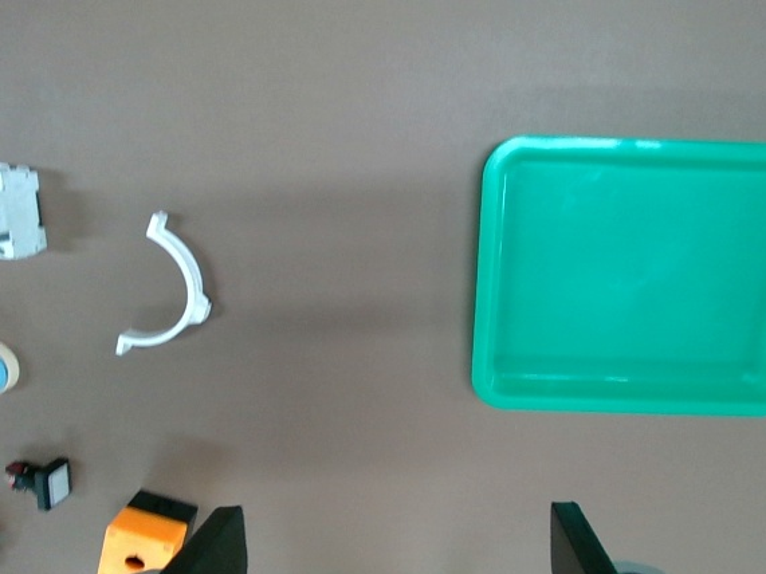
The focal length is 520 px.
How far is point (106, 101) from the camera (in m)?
0.46
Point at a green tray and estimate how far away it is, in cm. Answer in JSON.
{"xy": [656, 268], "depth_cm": 50.3}
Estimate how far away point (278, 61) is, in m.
0.45
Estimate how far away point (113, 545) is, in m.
0.54
